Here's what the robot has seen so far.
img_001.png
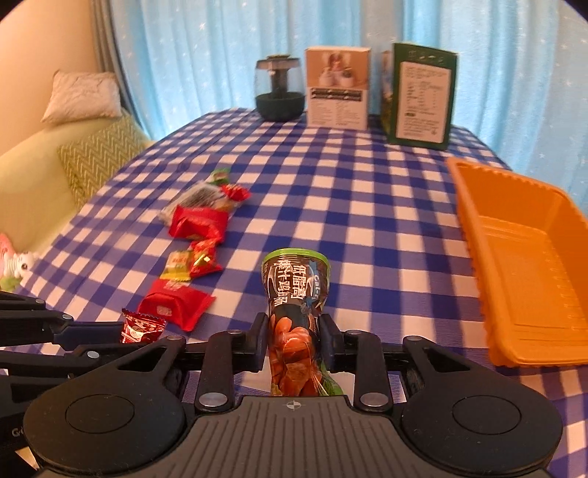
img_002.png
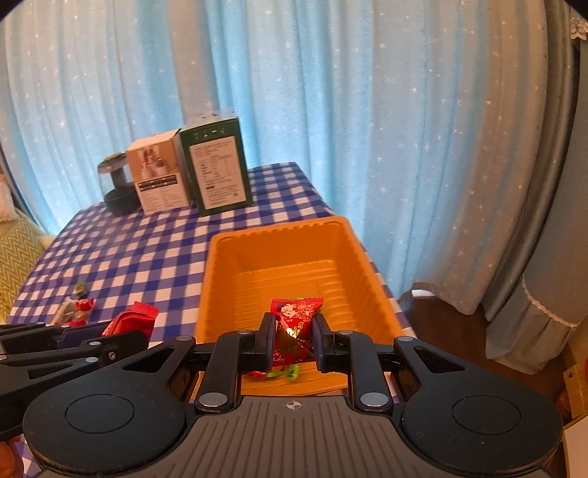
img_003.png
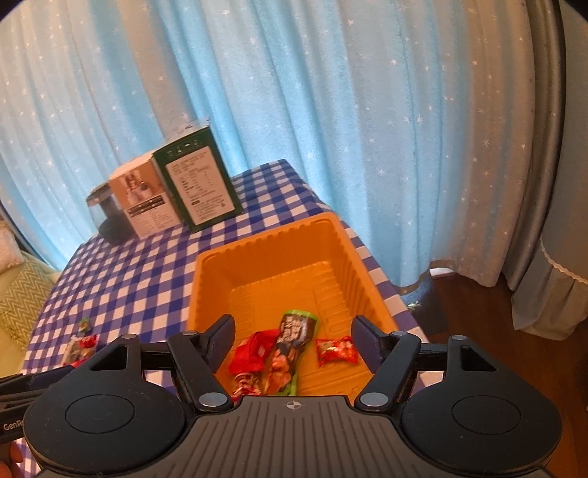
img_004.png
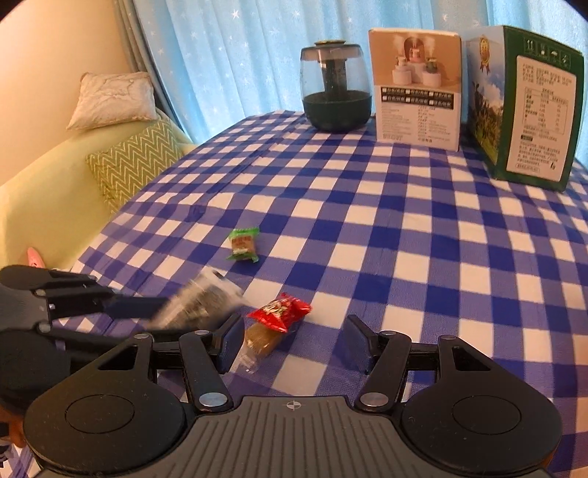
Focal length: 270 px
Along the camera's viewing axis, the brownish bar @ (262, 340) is 16.6 centimetres out.
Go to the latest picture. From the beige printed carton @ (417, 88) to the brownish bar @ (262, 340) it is 38.2 centimetres.
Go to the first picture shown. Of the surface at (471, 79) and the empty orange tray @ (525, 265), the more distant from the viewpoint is the surface at (471, 79).
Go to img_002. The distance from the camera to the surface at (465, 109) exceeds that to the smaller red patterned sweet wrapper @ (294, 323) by 57.3 centimetres.
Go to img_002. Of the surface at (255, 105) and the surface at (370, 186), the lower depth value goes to the surface at (255, 105).
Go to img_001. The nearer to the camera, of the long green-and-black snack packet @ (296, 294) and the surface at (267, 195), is the long green-and-black snack packet @ (296, 294).
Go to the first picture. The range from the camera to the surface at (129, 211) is 36.2 centimetres.
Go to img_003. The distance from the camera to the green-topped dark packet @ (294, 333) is 31.3 centimetres.
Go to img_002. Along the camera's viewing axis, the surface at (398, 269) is 109.0 centimetres out.
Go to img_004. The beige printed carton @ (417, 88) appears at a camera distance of 31.4 centimetres.
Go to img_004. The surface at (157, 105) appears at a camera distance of 113.2 centimetres.
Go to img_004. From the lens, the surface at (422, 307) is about 18.2 centimetres away.
